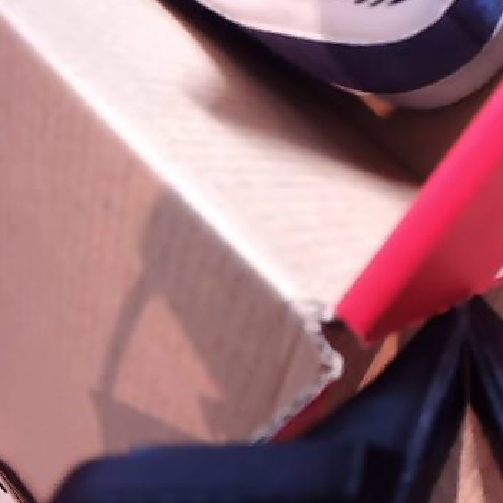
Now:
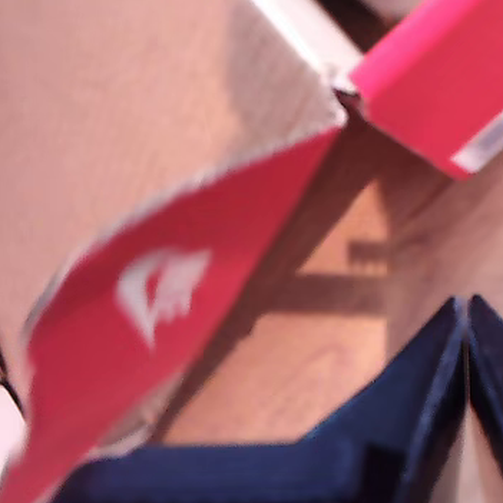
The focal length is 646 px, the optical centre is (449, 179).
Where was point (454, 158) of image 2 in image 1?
[499, 274]
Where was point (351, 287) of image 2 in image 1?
hidden
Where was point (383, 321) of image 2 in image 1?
hidden
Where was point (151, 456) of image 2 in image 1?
on the gripper
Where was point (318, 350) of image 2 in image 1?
hidden
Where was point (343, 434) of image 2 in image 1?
on the gripper
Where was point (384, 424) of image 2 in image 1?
on the gripper
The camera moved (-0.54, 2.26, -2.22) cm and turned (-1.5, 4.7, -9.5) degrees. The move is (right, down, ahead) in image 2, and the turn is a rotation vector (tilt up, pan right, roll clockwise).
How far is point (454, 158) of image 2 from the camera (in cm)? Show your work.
Match in image 1: (499, 274)
Lens distortion: small
Corrected for the turn = (499, 274) rotated by (1.5, -4.7, 9.5) degrees = (431, 259)
Disparity in y = 259 - 158 = 101 px
Pixels from centre = 259 - 179 = 80 px
Depth = (focal length × move down - pixels from centre × move ahead) / disparity = (646 × 2.26 - 80 × (-2.22)) / 101 = (1459.96 - (-177.6)) / 101 = 1637.56 / 101 = 16.2 cm
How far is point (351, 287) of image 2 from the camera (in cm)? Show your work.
Match in image 1: hidden, so can't triangulate
Depth ≈ 22.1 cm
